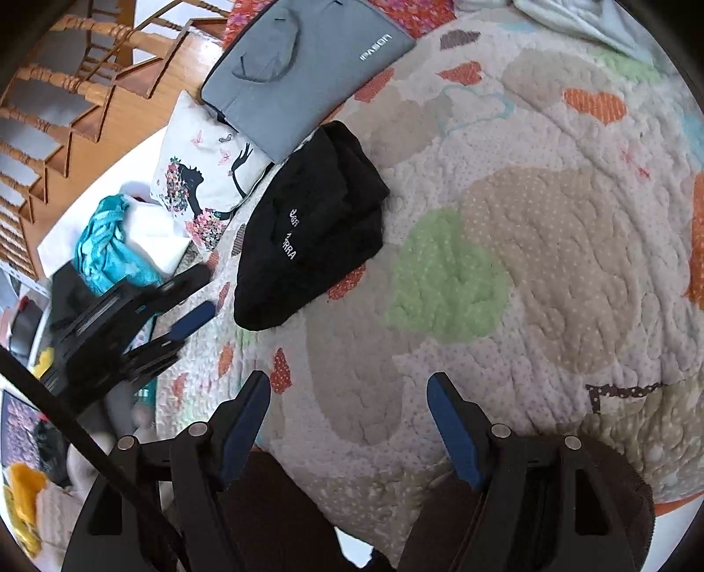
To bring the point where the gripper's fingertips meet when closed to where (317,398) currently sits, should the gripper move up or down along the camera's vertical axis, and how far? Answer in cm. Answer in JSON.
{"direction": "down", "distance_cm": 4.0}

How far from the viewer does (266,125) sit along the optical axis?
442mm

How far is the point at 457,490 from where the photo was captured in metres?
0.111

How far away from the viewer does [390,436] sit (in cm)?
15.2

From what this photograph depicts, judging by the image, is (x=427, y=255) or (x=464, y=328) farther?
(x=427, y=255)

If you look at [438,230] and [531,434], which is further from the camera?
[438,230]

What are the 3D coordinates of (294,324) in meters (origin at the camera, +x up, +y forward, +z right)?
(-0.020, 0.261, -0.053)

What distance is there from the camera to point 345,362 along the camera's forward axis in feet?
0.643

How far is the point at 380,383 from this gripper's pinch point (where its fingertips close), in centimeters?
4.6

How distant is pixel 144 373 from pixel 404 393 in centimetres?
22.4

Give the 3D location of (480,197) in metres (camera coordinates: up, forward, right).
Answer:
(0.068, 0.151, 0.085)

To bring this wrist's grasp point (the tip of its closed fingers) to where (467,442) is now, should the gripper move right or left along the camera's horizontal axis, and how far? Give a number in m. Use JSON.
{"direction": "right", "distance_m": 0.036}

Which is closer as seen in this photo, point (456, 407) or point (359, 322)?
point (456, 407)

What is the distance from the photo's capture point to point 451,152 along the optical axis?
0.182 metres

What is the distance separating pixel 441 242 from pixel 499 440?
5.11 inches

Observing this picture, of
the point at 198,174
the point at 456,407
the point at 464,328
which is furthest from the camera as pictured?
the point at 198,174

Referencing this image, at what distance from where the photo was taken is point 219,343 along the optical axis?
434 mm

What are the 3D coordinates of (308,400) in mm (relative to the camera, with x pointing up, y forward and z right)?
(-81, 216, -33)

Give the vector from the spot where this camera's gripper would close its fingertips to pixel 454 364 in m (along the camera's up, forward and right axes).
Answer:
(0.003, 0.007, 0.056)

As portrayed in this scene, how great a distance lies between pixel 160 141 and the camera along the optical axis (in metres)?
0.608

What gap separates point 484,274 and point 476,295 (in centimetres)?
1.3

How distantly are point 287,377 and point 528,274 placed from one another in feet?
0.701

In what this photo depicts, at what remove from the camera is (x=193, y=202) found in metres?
0.563

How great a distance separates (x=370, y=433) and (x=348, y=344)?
67 mm

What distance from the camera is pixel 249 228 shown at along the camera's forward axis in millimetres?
312

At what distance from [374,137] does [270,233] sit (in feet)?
0.546

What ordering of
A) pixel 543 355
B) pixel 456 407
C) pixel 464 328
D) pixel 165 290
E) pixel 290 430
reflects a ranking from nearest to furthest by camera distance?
pixel 456 407
pixel 543 355
pixel 464 328
pixel 165 290
pixel 290 430
